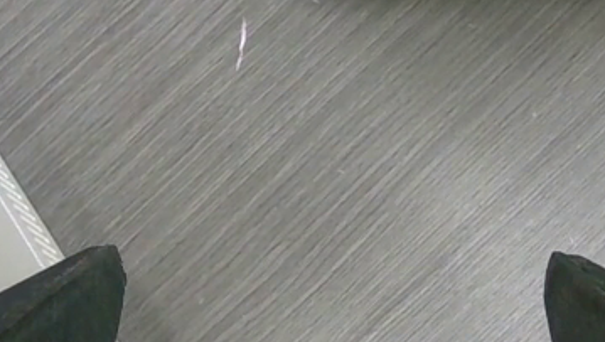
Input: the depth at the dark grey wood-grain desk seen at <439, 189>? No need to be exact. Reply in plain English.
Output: Its depth is about 349 millimetres.
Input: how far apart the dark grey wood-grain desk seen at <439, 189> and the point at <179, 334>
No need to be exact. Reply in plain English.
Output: Roughly 145 millimetres.
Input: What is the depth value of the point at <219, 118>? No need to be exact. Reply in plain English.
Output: The depth is 364 millimetres.
